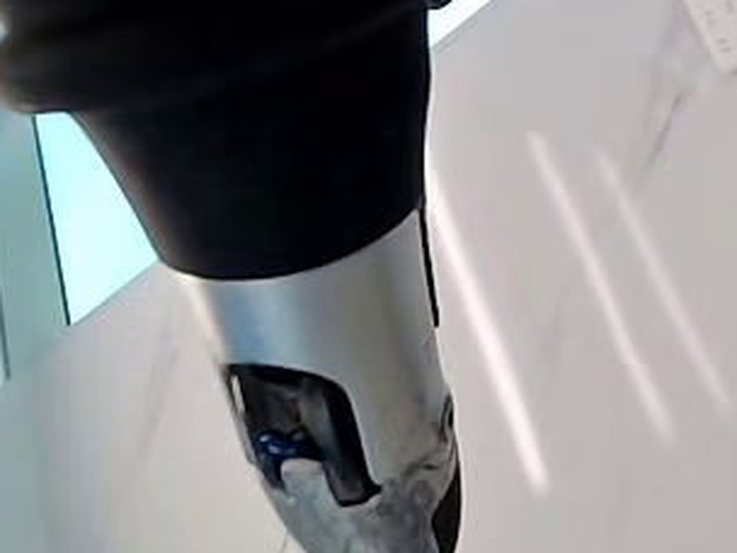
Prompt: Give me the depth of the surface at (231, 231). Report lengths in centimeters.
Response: I'd say 5.5 cm.

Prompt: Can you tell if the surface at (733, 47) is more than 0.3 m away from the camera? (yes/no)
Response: yes

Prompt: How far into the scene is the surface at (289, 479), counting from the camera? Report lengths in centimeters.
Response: Roughly 6.8 cm.

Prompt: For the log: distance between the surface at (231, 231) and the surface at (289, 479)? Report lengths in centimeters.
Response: 2.5 cm or so.

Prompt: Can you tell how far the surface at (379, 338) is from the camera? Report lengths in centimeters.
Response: Its depth is about 6.3 cm.

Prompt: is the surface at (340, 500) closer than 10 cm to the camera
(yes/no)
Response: yes

